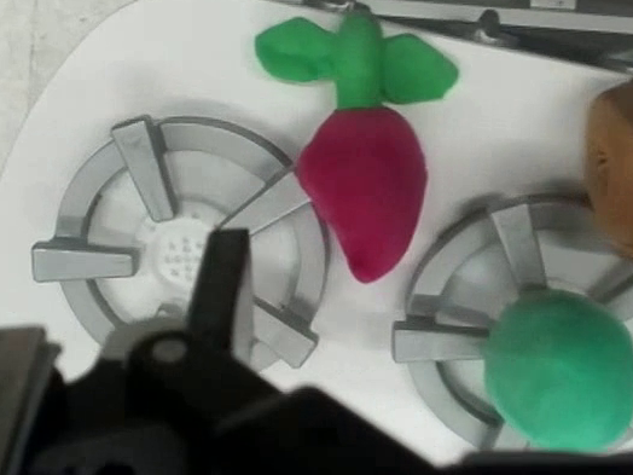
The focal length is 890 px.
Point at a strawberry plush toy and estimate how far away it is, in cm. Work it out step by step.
Position in the image: (365, 184)
Edges: (342, 19), (413, 234)
Apparent size = √((413 - 342)² + (234 - 19)²) = 226 px
Physical size ≈ 9.9 cm
Depth = focal length · physical size / apparent size = 890 · 9.9 / 226 = 39.0 cm
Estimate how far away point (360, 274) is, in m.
0.380
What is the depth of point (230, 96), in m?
0.412
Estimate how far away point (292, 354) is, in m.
0.407
